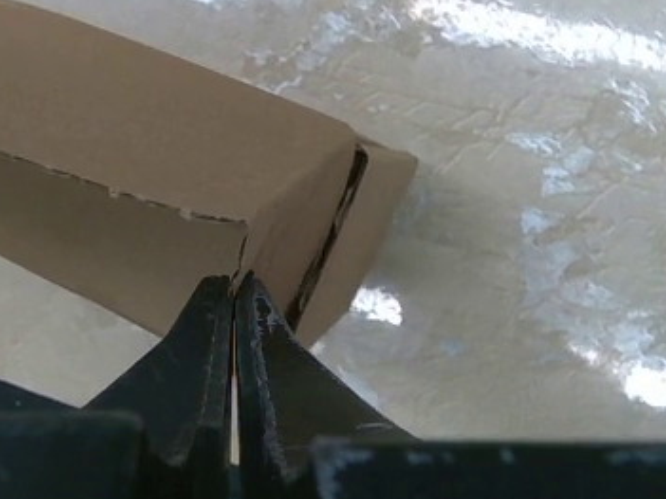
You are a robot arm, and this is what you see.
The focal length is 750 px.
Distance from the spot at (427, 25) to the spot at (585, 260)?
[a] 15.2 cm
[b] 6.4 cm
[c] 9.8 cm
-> [c] 9.8 cm
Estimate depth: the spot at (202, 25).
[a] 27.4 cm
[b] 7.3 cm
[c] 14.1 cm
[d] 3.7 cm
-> [a] 27.4 cm
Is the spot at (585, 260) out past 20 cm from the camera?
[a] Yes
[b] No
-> [a] Yes
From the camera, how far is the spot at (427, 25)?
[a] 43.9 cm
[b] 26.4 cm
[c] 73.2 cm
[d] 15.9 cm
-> [b] 26.4 cm
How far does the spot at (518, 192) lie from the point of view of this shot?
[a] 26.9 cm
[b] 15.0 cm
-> [a] 26.9 cm
